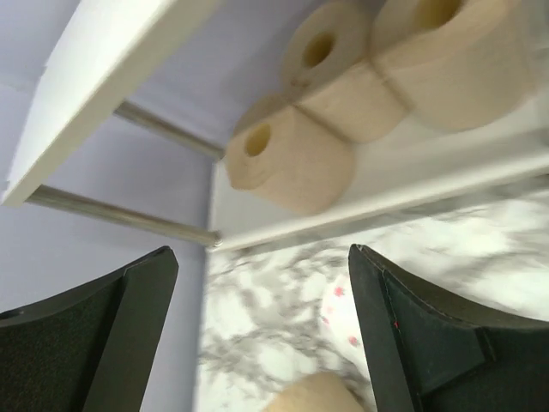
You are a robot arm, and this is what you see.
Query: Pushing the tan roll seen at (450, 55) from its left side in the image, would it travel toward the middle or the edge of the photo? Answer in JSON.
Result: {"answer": "the edge"}
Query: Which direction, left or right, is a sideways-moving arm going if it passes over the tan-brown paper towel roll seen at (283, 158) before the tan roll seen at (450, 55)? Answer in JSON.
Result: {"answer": "right"}
